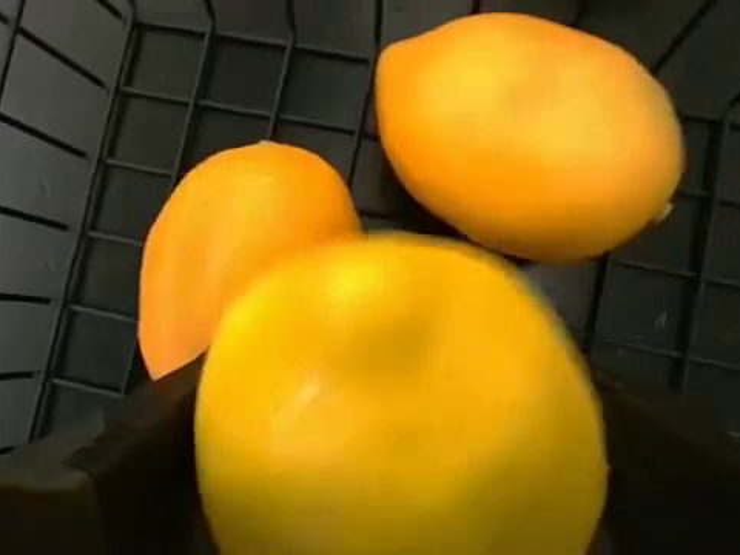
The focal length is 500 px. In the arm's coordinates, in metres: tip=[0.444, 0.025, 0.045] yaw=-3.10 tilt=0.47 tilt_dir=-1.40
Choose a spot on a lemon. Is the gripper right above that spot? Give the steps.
Lemon: pixel (400, 403)
Going straight down, the gripper lands at: (394, 368)
Gap right in the picture ≈ 0.000 m
Gap up in the picture ≈ -0.002 m
Picture right, in the arm's axes = (cos(yaw), sin(yaw)) = (cos(-3.10), sin(-3.10)) = (-0.999, -0.042)
Picture up, in the arm's axes = (-sin(yaw), cos(yaw)) = (0.042, -0.999)
Move = gap right × picture right + gap up × picture up = 0.000 × (-0.999, -0.042) + (-0.002) × (0.042, -0.999) = (0.000, 0.002) m
Target = tip + move = (0.444, 0.025) + (0.000, 0.002) = (0.444, 0.027) m
Length of the move = √(0.000² + 0.002²) = 0.002 m
Lined up (within 0.02 m)? 0.002 < 0.02, so yes
